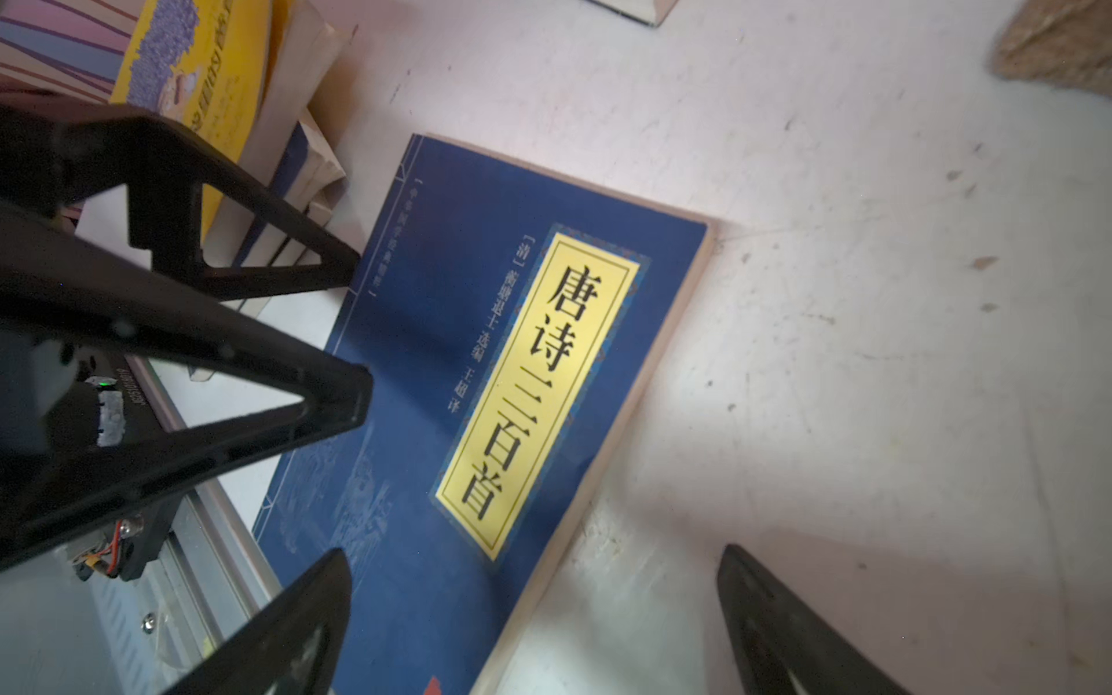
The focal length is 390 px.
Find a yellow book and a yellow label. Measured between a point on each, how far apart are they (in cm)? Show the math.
Yellow book: pixel (194, 59), depth ≈ 21.0 cm
Yellow label: pixel (584, 278), depth ≈ 12.8 cm
Difference across the image ≈ 23.6 cm
Depth difference = 21.0 - 12.8 = 8.2 cm
Total distance = sqrt(difference across the image^2 + depth difference^2) = sqrt(23.6^2 + 8.2^2) = 25.0 cm
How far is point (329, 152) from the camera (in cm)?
18.7
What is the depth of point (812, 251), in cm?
10.2
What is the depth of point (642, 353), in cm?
11.6
